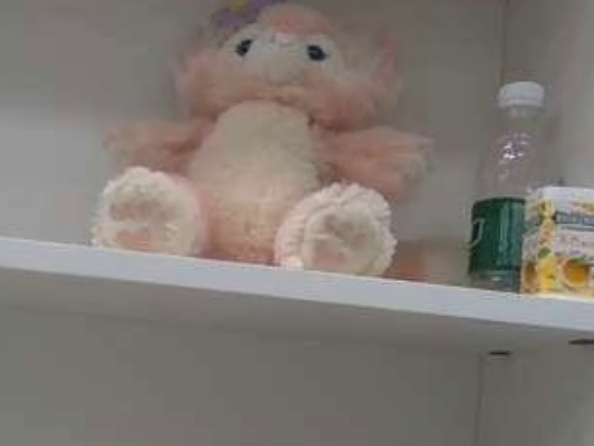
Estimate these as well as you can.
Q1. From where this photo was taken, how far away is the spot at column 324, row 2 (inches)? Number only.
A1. 30.0

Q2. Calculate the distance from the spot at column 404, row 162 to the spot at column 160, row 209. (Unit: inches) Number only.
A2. 7.9

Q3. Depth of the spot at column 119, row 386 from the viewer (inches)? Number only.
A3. 25.7

